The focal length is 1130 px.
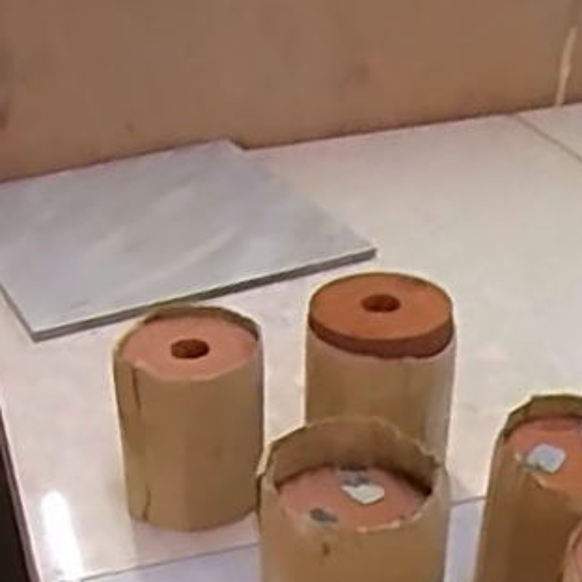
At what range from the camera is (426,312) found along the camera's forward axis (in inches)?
25.17

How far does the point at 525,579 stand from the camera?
0.504 m

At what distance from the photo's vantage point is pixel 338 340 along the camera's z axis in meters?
0.628

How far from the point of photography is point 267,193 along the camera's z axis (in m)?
1.066

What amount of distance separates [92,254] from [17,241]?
70 mm

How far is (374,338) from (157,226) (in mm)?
408

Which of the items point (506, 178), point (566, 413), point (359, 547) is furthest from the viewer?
point (506, 178)

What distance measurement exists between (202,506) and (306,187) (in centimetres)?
48.7

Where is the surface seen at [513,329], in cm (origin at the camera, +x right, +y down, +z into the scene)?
(16.3, 2.9, 85.5)

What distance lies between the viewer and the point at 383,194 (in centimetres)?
107.7

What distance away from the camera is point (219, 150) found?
3.931 ft

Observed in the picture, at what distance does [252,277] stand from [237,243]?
0.049 m

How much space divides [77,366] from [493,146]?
583mm

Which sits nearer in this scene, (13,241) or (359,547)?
(359,547)

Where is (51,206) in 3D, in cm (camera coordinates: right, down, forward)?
(-22.1, -7.8, 104.3)

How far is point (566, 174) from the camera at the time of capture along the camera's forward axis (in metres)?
1.162

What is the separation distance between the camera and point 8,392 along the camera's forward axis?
31.47 inches

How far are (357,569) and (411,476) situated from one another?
6.9cm

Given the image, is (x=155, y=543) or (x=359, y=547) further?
(x=155, y=543)

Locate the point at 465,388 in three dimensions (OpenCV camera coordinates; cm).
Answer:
(11.8, 6.7, 77.9)

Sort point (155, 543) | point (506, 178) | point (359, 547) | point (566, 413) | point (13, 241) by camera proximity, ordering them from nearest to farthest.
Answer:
1. point (359, 547)
2. point (566, 413)
3. point (155, 543)
4. point (13, 241)
5. point (506, 178)

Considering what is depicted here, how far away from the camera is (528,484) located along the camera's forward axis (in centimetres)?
52.1
